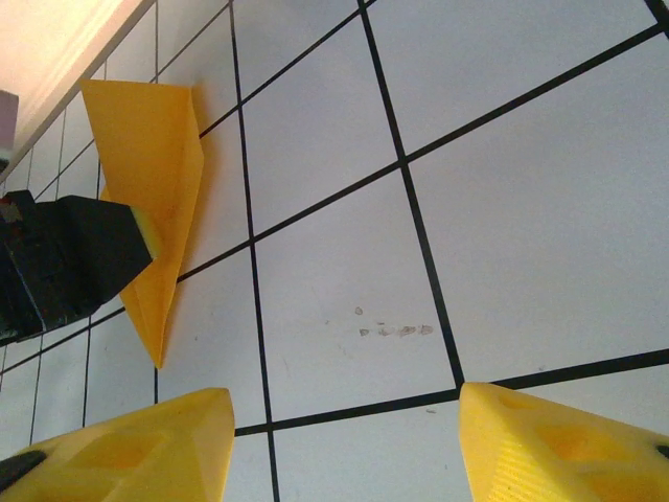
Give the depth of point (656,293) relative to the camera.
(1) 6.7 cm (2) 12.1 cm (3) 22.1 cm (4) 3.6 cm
2
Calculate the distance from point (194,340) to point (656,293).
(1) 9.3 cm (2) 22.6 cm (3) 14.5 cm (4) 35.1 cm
2
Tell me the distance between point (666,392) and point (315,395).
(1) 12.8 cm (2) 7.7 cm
1
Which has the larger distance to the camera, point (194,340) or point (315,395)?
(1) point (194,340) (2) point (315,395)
1
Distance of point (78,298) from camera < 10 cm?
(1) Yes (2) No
2
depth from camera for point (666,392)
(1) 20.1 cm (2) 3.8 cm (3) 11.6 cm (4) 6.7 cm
3
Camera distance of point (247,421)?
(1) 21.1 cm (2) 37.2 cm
1
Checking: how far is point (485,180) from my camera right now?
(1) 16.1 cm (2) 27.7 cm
1
